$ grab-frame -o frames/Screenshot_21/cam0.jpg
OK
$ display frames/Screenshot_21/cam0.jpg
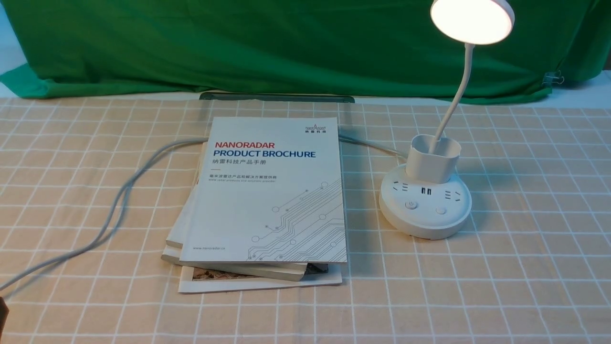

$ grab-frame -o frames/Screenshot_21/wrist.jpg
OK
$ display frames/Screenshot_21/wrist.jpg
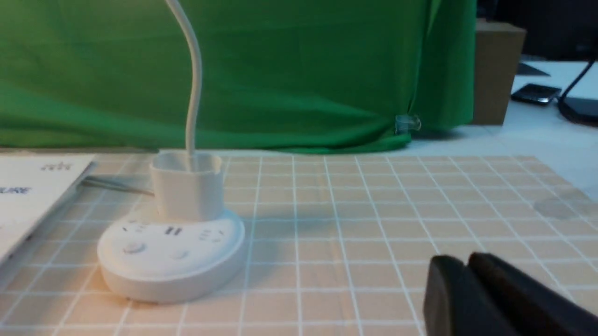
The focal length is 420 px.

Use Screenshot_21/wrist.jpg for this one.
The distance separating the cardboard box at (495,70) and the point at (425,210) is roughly 36.3 cm.
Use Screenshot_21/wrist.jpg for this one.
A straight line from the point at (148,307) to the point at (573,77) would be 119.4 cm long.
